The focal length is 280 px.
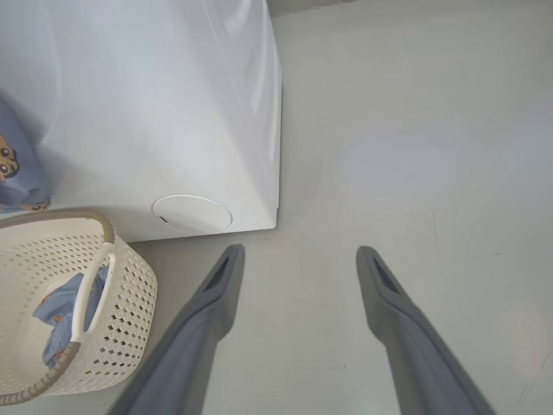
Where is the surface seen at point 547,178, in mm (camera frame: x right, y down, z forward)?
(401, -42, 384)

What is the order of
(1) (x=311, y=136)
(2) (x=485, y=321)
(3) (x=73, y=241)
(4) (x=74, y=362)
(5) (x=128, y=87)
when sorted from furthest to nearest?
(1) (x=311, y=136) > (3) (x=73, y=241) > (2) (x=485, y=321) > (4) (x=74, y=362) > (5) (x=128, y=87)

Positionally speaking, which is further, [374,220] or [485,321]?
[374,220]

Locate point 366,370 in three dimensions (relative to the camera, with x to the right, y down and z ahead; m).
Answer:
(0.106, 0.190, 0.322)

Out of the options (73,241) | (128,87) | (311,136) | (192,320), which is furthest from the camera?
(311,136)

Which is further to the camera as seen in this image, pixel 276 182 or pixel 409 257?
pixel 276 182

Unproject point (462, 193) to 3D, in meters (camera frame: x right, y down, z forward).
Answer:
(0.280, -0.021, 0.406)

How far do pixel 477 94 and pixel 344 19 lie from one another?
16.27 inches

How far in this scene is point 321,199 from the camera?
458 mm

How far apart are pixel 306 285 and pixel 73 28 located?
1.159 ft

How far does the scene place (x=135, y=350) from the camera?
36.5cm

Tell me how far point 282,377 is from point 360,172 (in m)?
0.323

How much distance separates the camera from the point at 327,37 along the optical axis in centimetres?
69.3

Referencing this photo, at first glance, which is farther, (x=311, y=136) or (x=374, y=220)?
(x=311, y=136)

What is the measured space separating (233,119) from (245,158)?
5.0 cm

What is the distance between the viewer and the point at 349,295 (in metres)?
0.370

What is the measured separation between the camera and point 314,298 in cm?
37.9

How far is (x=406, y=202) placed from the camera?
42.1cm

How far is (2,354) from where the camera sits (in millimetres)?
424

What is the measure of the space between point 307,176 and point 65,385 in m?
0.405

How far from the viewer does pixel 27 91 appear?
249 millimetres

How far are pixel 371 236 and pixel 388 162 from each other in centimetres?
14.2

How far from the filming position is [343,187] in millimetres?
461
